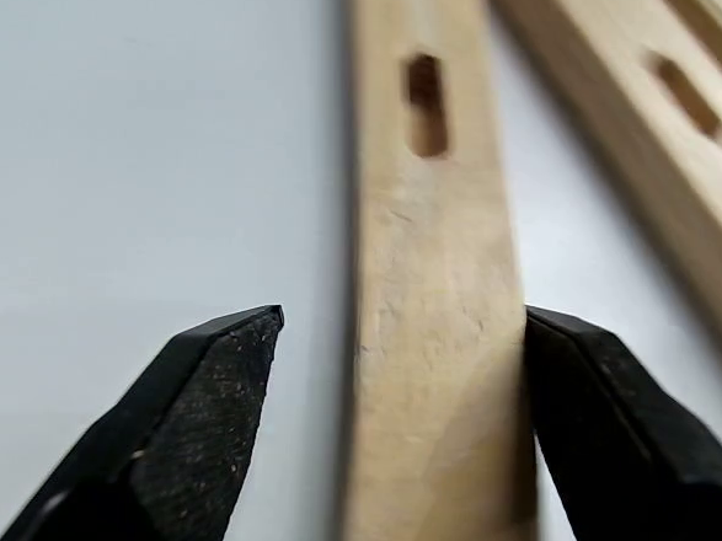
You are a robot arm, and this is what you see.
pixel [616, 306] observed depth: 3.8 in
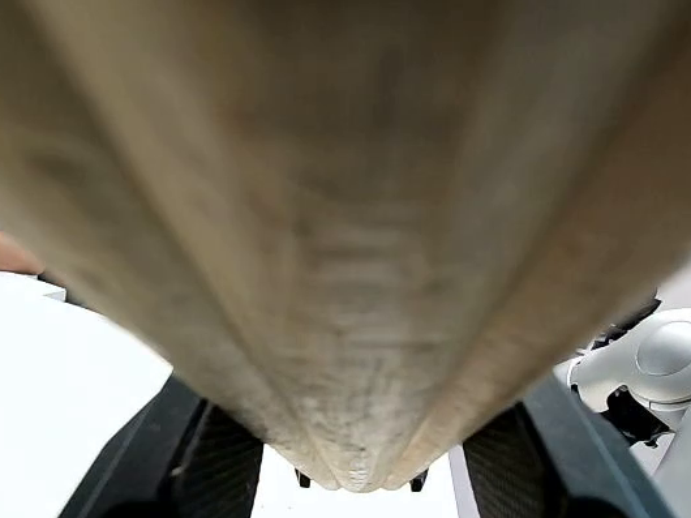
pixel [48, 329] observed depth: 24.3 in
